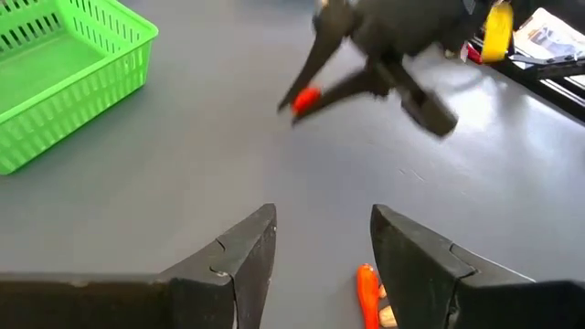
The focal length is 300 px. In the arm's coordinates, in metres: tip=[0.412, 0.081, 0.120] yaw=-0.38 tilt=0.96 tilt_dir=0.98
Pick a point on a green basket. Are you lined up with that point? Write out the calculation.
Green basket: pixel (76, 42)
Spot straight below the gripper: (261, 287)
Error right in the picture ~ -0.186 m
Error up in the picture ~ 0.199 m
Picture right, in the arm's axes = (cos(yaw), sin(yaw)) = (cos(-0.38), sin(-0.38)) = (0.929, -0.371)
Picture up, in the arm's axes = (-sin(yaw), cos(yaw)) = (0.371, 0.929)
Move = error right * picture right + error up * picture up = -0.186 * (0.929, -0.371) + 0.199 * (0.371, 0.929) = (-0.099, 0.254) m
Goal = tip + move = (0.412, 0.081) + (-0.099, 0.254) = (0.313, 0.335) m
Length of the move = sqrt((-0.099)**2 + 0.254**2) = 0.273 m
Lined up (within 0.02 m)? 0.273 >= 0.02, so no
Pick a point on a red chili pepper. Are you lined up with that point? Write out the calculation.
Red chili pepper: pixel (366, 273)
Spot straight below the gripper: (261, 287)
Error right in the picture ~ 0.079 m
Error up in the picture ~ 0.012 m
Picture right, in the arm's axes = (cos(yaw), sin(yaw)) = (cos(-0.38), sin(-0.38)) = (0.929, -0.371)
Picture up, in the arm's axes = (-sin(yaw), cos(yaw)) = (0.371, 0.929)
Move = error right * picture right + error up * picture up = 0.079 * (0.929, -0.371) + 0.012 * (0.371, 0.929) = (0.078, -0.018) m
Goal = tip + move = (0.412, 0.081) + (0.078, -0.018) = (0.490, 0.063) m
Length of the move = sqrt(0.078**2 + (-0.018)**2) = 0.080 m
Lined up (within 0.02 m)? 0.080 >= 0.02, so no
